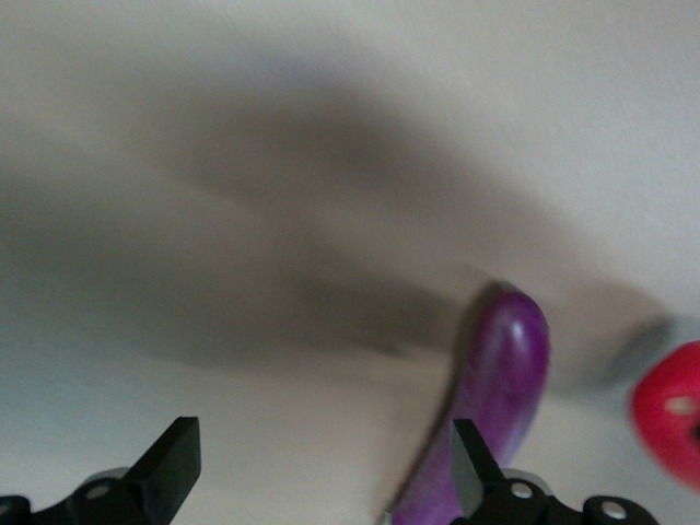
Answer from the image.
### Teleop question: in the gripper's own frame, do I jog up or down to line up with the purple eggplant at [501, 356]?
It's up.

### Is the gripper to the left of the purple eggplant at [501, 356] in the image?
yep

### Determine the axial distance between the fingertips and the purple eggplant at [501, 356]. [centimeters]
Around 2.6 centimeters forward.

